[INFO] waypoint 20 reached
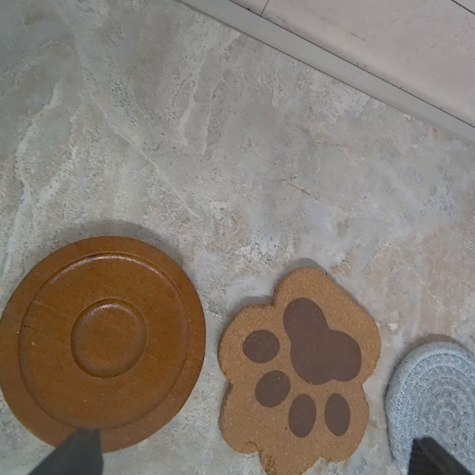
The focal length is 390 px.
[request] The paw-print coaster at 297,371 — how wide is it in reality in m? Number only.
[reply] 0.123
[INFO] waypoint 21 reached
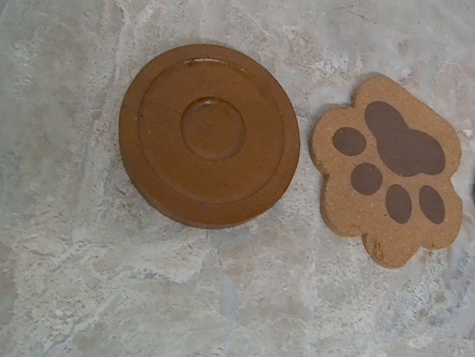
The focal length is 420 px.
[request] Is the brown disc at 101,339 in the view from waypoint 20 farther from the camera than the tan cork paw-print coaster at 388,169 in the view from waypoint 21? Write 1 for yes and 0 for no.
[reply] 0
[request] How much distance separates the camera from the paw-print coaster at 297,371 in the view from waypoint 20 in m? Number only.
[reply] 0.262
